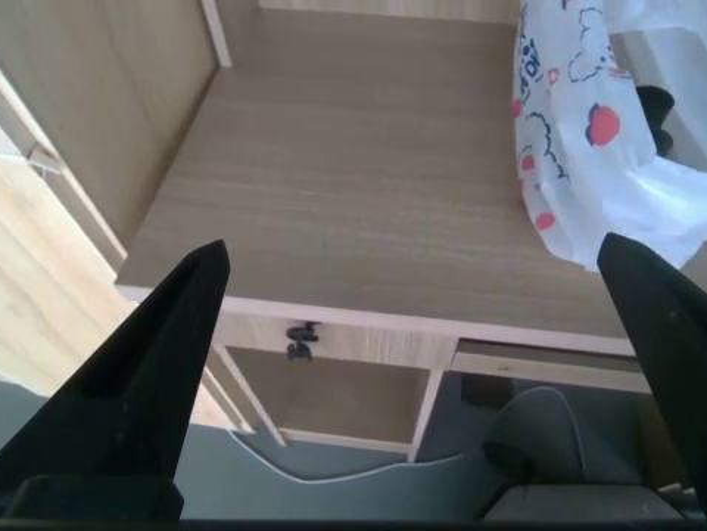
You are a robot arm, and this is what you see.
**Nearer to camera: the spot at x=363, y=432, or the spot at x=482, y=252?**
The spot at x=482, y=252.

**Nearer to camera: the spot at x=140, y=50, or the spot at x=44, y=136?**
The spot at x=44, y=136.

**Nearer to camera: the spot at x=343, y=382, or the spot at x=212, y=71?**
The spot at x=212, y=71.

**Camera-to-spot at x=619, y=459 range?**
1002mm.

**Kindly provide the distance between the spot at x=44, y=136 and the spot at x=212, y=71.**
283mm.

